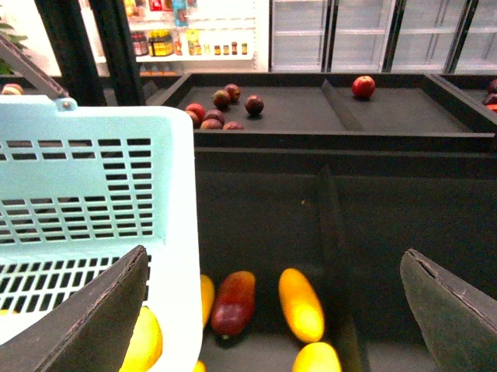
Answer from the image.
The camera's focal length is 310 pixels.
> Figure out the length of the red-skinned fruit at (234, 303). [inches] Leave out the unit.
3.8
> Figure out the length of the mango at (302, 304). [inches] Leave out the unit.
5.1
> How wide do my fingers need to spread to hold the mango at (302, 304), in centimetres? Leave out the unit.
6.2
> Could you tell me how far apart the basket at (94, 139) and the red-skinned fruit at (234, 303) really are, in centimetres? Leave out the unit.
30.4
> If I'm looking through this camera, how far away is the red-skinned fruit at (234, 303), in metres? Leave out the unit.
0.472
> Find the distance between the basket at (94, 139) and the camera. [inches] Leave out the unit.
12.9
